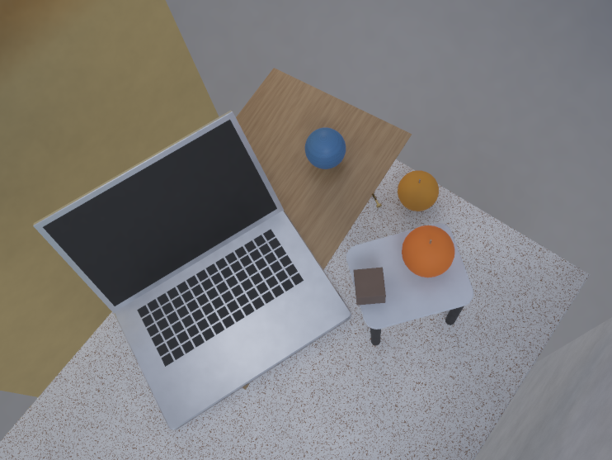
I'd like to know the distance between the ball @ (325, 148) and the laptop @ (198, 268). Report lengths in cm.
approximately 29.9cm

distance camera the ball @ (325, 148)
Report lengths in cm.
approximately 97.5cm

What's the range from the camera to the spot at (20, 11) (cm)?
approximately 91.1cm

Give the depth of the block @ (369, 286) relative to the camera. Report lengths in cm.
approximately 75.2cm

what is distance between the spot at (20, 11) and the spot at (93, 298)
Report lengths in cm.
approximately 81.6cm

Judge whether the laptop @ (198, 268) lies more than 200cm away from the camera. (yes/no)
no

